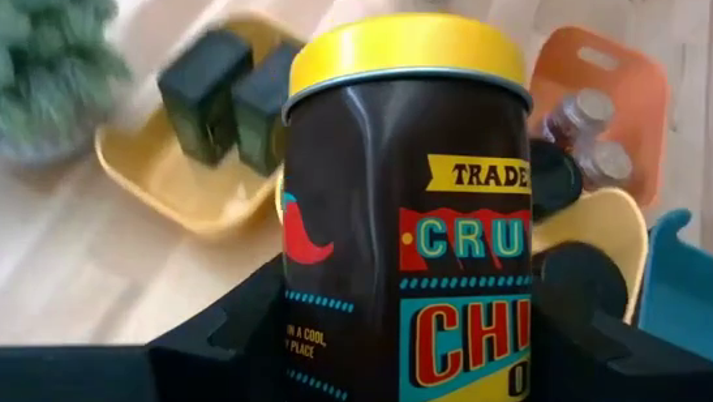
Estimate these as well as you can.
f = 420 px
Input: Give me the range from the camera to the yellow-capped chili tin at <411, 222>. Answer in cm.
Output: 6.9 centimeters
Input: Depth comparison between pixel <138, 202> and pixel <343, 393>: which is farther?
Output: Pixel <138, 202>
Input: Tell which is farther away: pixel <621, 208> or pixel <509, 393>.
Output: Pixel <621, 208>
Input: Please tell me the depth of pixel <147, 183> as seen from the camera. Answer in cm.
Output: 28.9 centimeters
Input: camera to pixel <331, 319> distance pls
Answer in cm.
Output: 7.2 centimeters
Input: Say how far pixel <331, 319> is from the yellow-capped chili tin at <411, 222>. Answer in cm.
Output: 2.2 centimeters
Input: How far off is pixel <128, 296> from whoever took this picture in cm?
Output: 26.4 centimeters
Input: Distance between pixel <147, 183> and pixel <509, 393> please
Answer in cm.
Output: 28.1 centimeters
